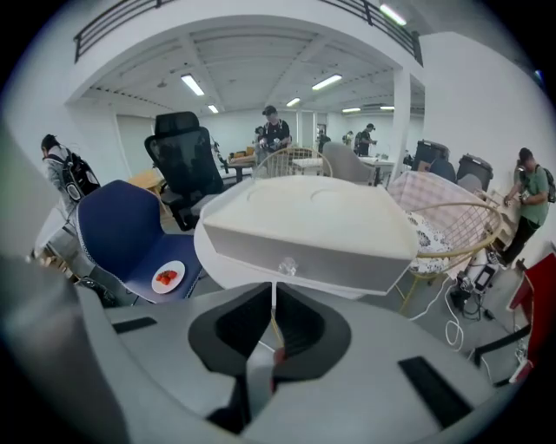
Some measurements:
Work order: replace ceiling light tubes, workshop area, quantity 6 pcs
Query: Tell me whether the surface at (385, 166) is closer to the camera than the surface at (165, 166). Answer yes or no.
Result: No.
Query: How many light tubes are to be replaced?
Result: 6 pcs
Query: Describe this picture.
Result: A wide-angle gripper view shows a large white box on a white table, with assorted chairs around it and several people in a bright indoor workspace.
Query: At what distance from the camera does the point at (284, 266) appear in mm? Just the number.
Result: 140
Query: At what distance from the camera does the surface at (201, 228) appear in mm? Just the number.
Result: 266
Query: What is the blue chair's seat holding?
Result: A white plate with red food on it is on the blue chair's seat.
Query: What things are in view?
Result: In view are a white box, a white table, a blue chair, a plate with red food, a black office chair, a wicker-style chair, cables, people and a gripper.
